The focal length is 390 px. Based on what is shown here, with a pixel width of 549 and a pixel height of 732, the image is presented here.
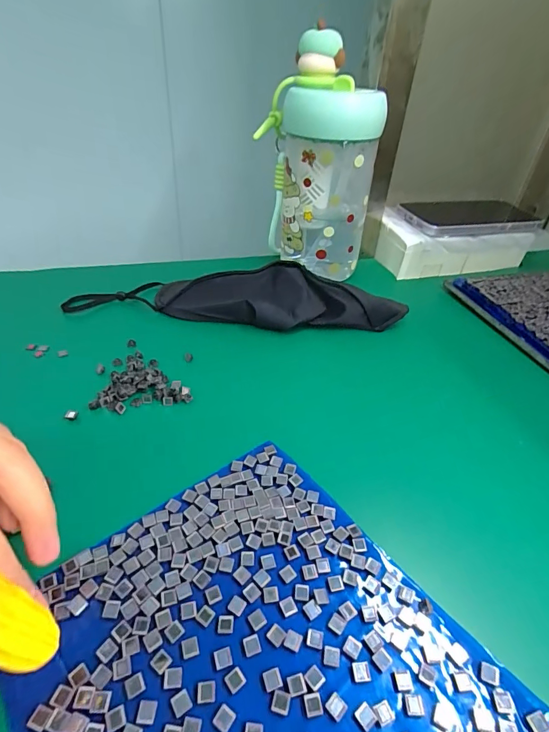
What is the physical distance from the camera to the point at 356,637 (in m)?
0.16

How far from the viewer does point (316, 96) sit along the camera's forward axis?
308 millimetres

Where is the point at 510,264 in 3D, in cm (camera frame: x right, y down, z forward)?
(26.9, -11.6, 44.4)

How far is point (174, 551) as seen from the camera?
17.9 centimetres

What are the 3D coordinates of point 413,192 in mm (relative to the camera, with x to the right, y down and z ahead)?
(162, -203, 456)

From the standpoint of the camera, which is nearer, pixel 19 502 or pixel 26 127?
pixel 19 502

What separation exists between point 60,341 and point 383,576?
27.3 centimetres

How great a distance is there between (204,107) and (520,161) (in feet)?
1.20

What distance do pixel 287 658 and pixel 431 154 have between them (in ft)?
1.50

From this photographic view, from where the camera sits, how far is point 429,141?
39.6 centimetres

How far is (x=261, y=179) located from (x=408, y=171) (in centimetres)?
25.9

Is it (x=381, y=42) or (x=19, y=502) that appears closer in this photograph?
(x=19, y=502)

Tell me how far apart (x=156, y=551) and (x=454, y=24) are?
0.45 meters

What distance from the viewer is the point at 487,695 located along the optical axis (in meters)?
0.14

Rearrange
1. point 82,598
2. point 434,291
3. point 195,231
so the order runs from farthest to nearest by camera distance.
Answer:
point 195,231 → point 434,291 → point 82,598

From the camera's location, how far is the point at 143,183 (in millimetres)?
581

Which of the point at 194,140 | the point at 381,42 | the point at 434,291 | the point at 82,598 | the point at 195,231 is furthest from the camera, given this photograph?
the point at 195,231

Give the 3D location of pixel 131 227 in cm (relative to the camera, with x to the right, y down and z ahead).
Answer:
(-24.8, -24.1, 67.8)

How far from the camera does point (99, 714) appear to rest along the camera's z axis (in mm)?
135

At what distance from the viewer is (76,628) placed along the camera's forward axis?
0.15 meters

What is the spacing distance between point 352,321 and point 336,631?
22.7cm

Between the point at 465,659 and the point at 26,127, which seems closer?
the point at 465,659

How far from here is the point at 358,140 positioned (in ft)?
1.02
